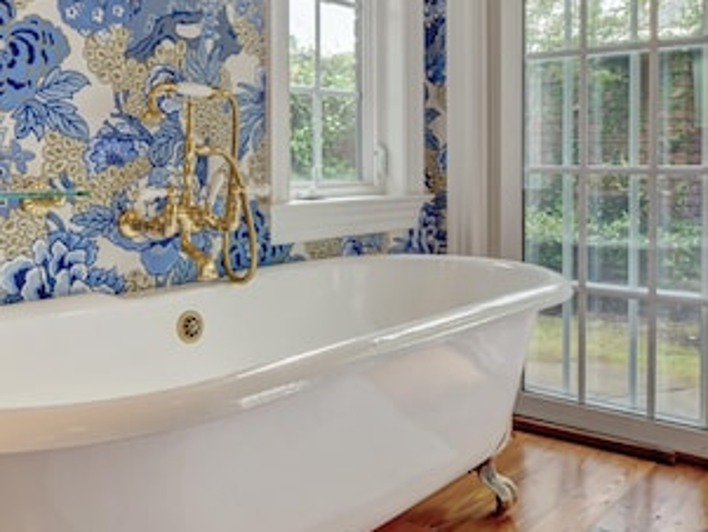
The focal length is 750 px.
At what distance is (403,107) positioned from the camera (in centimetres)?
263

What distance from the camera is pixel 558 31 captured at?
8.13 feet

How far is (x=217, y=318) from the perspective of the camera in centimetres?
192

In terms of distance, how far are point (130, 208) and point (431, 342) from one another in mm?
842

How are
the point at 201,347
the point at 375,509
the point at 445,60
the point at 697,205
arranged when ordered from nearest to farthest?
the point at 375,509 < the point at 201,347 < the point at 697,205 < the point at 445,60

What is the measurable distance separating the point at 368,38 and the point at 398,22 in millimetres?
125

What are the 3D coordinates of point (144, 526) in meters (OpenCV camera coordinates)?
(-0.29, 0.35, 1.08)

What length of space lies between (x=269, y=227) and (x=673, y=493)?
132 centimetres

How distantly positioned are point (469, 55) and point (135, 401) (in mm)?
2055

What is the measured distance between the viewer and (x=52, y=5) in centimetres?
162

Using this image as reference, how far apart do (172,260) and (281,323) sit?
13.7 inches

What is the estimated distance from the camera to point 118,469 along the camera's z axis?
103cm

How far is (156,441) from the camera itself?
1.05m

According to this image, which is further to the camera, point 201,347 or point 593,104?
point 593,104

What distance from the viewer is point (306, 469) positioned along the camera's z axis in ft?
4.29

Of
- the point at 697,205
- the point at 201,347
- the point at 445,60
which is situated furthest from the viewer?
the point at 445,60

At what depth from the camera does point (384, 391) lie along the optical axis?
1.44 m

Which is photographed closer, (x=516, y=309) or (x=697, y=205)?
(x=516, y=309)

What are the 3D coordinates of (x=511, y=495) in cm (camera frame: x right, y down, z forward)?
(40, 57, 199)

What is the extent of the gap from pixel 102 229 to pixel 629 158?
5.25ft

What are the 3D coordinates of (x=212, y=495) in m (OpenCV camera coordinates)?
(-0.21, 0.33, 1.15)

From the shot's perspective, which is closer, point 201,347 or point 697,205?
point 201,347

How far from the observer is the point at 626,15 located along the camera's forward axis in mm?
2319
